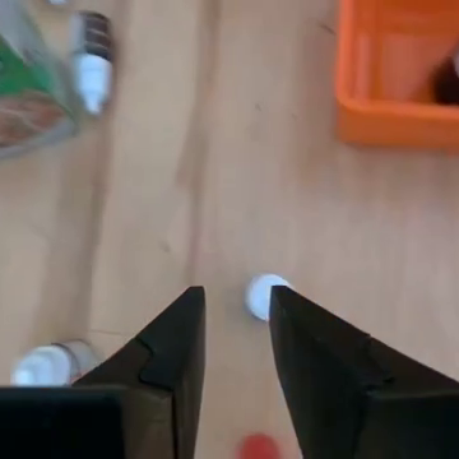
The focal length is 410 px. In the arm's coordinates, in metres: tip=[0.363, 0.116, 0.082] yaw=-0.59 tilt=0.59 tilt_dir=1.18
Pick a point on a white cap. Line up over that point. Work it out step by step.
White cap: at (258, 293)
Spot straight below the gripper: (242, 312)
Gap right in the image ~ 0.007 m
Gap up in the image ~ 0.006 m
Image right, in the arm's axes = (cos(yaw), sin(yaw)) = (cos(-0.59), sin(-0.59)) = (0.831, -0.556)
Image up, in the arm's axes = (-sin(yaw), cos(yaw)) = (0.556, 0.831)
Move = gap right * image right + gap up * image up = 0.007 * (0.831, -0.556) + 0.006 * (0.556, 0.831) = (0.009, 0.001) m
Goal = tip + move = (0.363, 0.116) + (0.009, 0.001) = (0.372, 0.117) m
Distance to move = sqrt(0.009**2 + 0.001**2) = 0.009 m
Lined up before the move (within 0.02 m)? 0.009 < 0.02, so yes
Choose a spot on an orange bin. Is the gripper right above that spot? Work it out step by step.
Orange bin: at (399, 33)
Spot straight below the gripper: (242, 312)
Gap right in the image ~ 0.082 m
Gap up in the image ~ 0.135 m
Image right, in the arm's axes = (cos(yaw), sin(yaw)) = (cos(-0.59), sin(-0.59)) = (0.831, -0.556)
Image up, in the arm's axes = (-sin(yaw), cos(yaw)) = (0.556, 0.831)
Move = gap right * image right + gap up * image up = 0.082 * (0.831, -0.556) + 0.135 * (0.556, 0.831) = (0.143, 0.067) m
Goal = tip + move = (0.363, 0.116) + (0.143, 0.067) = (0.506, 0.183) m
Distance to move = sqrt(0.143**2 + 0.067**2) = 0.158 m
Lined up (within 0.02 m)? 0.158 >= 0.02, so no
